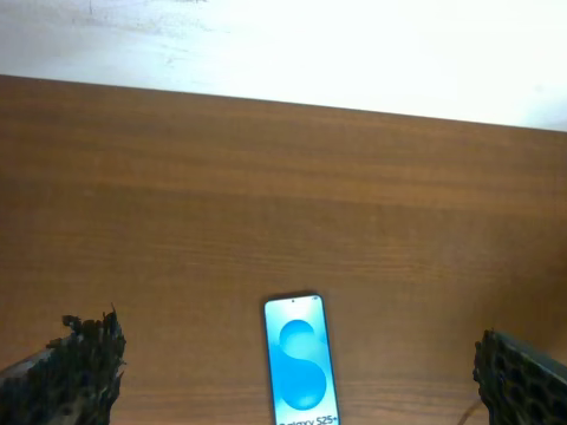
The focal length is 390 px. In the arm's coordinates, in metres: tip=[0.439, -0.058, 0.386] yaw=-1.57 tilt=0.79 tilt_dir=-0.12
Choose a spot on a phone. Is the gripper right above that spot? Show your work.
Phone: at (304, 394)
Spot straight below the gripper: (263, 344)
Error right in the image ≈ 0.050 m
Error up in the image ≈ -0.056 m
Image right, in the arm's axes = (cos(yaw), sin(yaw)) = (cos(-1.57), sin(-1.57)) = (0.001, -1.000)
Image up, in the arm's axes = (-sin(yaw), cos(yaw)) = (1.000, 0.001)
Move = error right × image right + error up × image up = 0.050 × (0.001, -1.000) + (-0.056) × (1.000, 0.001) = (-0.056, -0.050) m
Goal = tip + move = (0.439, -0.058) + (-0.056, -0.050) = (0.383, -0.108) m
Length of the move = √((-0.056)² + (-0.050)²) = 0.075 m
Lined up (within 0.02 m)? 0.075 ≥ 0.02, so no
